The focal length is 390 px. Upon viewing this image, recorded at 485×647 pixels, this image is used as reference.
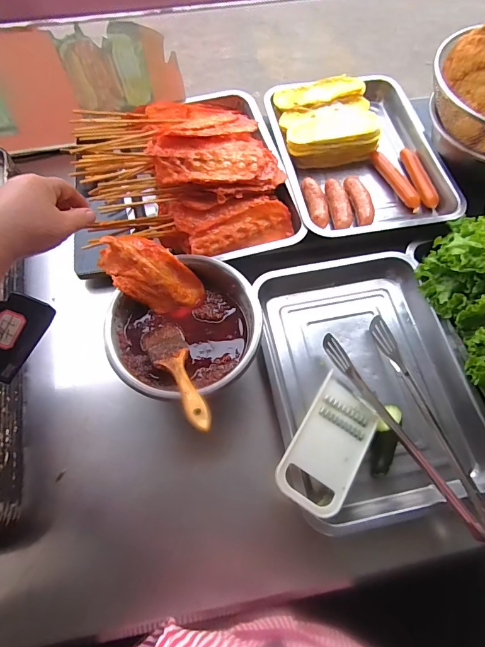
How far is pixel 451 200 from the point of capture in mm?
611

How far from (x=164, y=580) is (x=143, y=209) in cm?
52.4

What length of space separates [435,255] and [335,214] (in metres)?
0.158

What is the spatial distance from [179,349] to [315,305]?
0.231 meters

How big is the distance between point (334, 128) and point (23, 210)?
52.8 centimetres

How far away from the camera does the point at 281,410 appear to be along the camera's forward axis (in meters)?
0.492

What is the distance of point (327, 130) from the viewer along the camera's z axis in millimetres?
657

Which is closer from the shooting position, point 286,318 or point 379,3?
point 286,318

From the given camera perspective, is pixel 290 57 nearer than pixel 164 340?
No

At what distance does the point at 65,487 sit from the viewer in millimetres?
495

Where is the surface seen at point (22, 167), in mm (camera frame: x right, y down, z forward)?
(-402, -286, 711)

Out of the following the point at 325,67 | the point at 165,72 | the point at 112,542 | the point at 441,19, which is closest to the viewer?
the point at 112,542

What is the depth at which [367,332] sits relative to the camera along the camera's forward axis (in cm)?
57.6

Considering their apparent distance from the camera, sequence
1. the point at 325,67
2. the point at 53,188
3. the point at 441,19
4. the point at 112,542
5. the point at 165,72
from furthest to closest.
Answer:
the point at 325,67, the point at 441,19, the point at 165,72, the point at 112,542, the point at 53,188

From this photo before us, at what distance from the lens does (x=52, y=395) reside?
1.767ft

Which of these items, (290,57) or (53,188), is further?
(290,57)

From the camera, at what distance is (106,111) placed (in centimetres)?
67.2

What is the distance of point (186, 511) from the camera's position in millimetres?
505

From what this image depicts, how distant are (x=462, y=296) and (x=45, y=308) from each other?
50.9 centimetres

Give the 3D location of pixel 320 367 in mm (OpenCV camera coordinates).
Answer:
(113, 64, 561)

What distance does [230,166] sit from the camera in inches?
21.72

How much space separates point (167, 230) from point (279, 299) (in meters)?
0.196

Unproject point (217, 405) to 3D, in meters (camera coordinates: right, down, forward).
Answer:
(-0.035, 0.114, 0.539)
